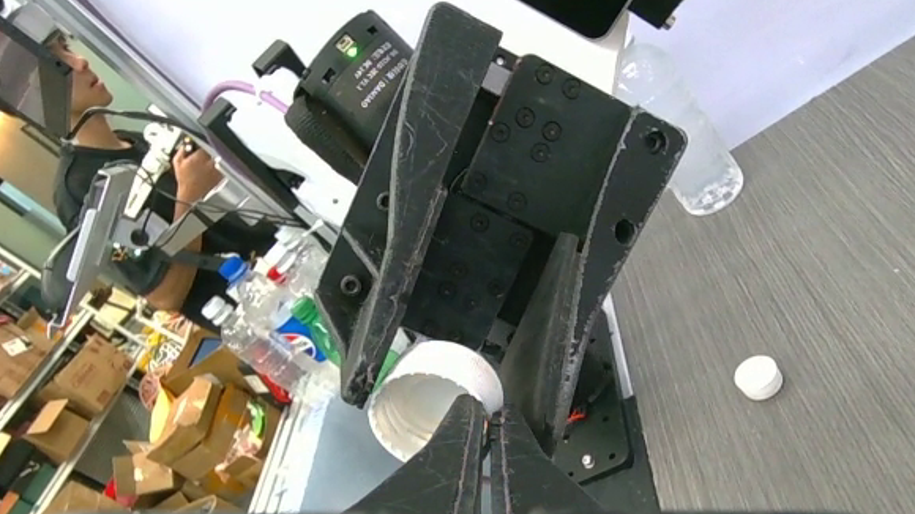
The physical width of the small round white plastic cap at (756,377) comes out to 1.2 inches.
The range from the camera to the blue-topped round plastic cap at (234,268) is 30.0 inches.
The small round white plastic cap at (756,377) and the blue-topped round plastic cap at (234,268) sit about 24.2 inches from each other.
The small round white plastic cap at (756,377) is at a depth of 17.5 inches.
